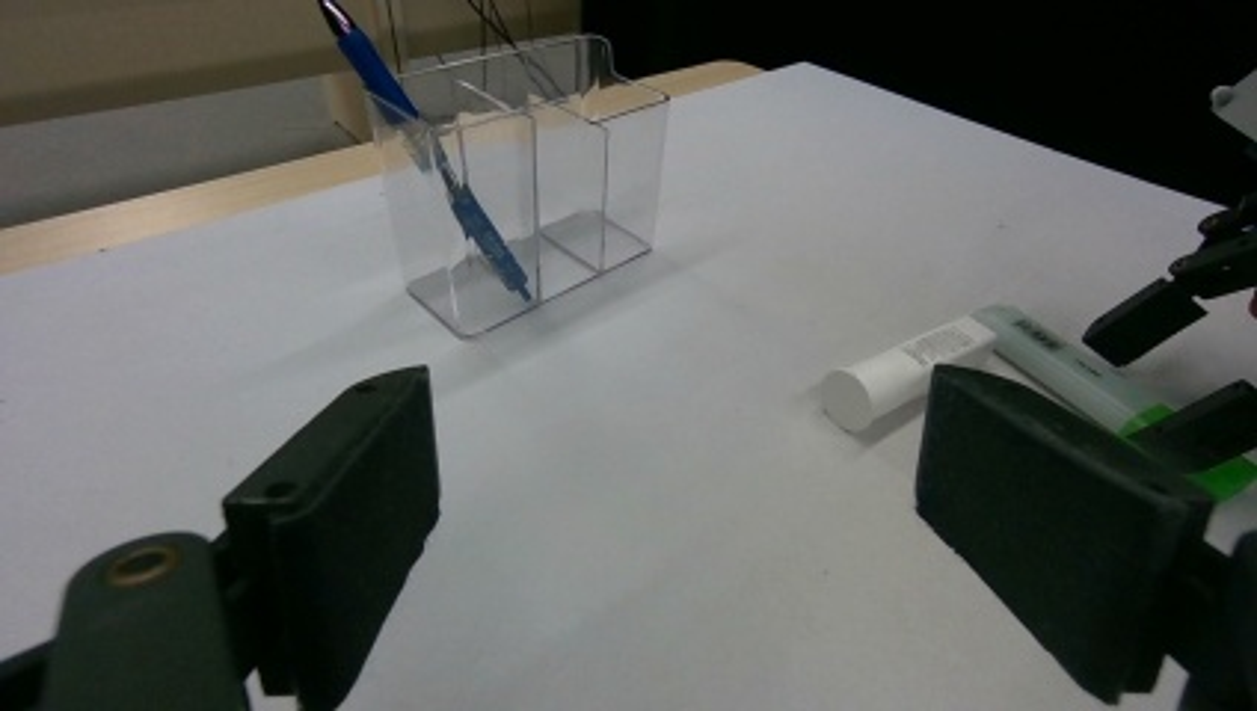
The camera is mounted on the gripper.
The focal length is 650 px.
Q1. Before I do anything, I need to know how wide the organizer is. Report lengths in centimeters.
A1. 13.5 cm

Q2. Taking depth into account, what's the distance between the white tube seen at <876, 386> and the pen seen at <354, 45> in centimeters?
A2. 24.3 cm

